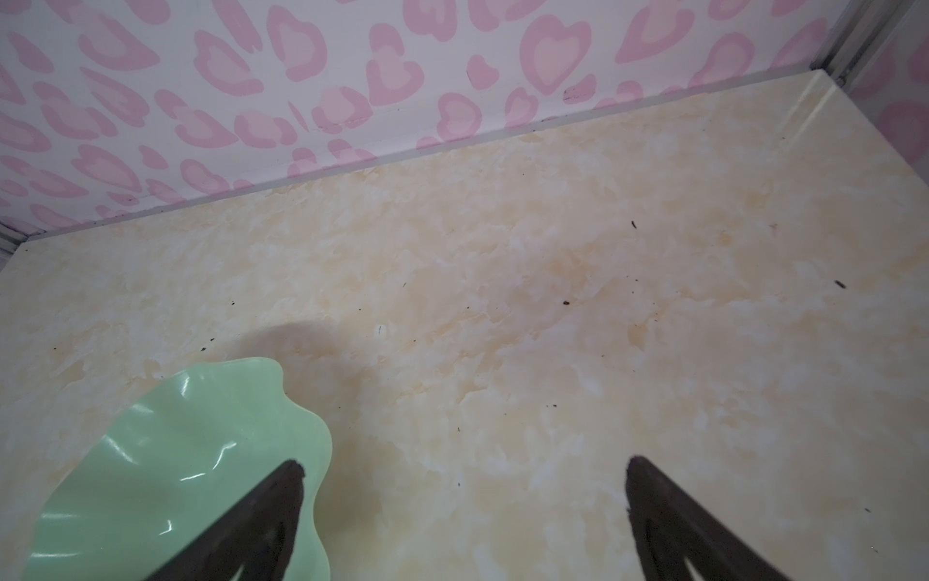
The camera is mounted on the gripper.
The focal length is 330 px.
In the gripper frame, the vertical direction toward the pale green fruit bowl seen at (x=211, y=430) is down.
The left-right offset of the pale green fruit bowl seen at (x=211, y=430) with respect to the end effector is 21 centimeters left.
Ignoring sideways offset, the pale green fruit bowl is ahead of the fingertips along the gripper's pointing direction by 13 centimeters.
